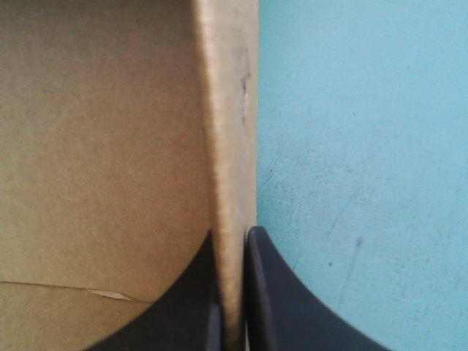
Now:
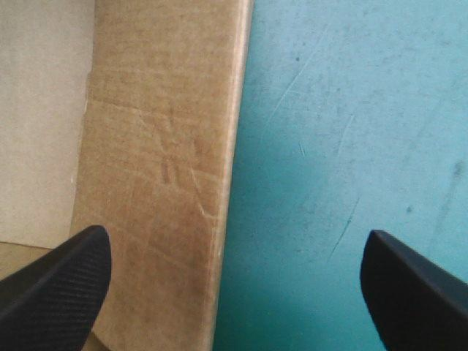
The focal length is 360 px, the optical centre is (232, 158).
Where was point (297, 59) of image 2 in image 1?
[270, 171]
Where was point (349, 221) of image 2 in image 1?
[294, 267]
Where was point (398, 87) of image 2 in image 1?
[325, 191]
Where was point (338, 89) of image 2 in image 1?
[292, 189]
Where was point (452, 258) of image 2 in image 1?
[357, 299]
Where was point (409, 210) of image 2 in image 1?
[330, 264]
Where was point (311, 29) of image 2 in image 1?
[279, 157]
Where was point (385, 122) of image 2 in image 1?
[317, 210]
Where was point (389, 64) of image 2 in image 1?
[319, 179]
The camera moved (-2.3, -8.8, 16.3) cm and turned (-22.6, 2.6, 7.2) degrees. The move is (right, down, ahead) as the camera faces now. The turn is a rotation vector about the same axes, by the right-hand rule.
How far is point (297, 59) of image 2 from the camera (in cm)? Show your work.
Same point in image 1: (270, 171)
Lens distortion: small
Without the rotation = (270, 171) rotated by (22.6, -2.6, -7.2) degrees = (247, 19)
Shift in x = 247 - 297 = -50 px
Pixels from centre = 247 - 232 = 15 px
Depth = (focal length * move right - pixels from centre * move ahead) / shift = (360 * (-2.3) - 15 * 16.3) / (-50) = (-828 - 244.5) / (-50) = -1072.5 / (-50) = 21.4 cm
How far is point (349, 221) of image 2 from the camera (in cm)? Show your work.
Same point in image 1: (294, 267)
Lens distortion: small
Without the rotation = (294, 267) rotated by (22.6, -2.6, -7.2) degrees = (279, 115)
Shift in y = 115 - 221 = -106 px
Pixels from centre = 115 - 158 = -43 px
Depth = (focal length * move down - pixels from centre * move ahead) / shift = (360 * (-8.8) - (-43) * 16.3) / (-106) = (-3168 - (-700.9)) / (-106) = -2467.1 / (-106) = 23.3 cm
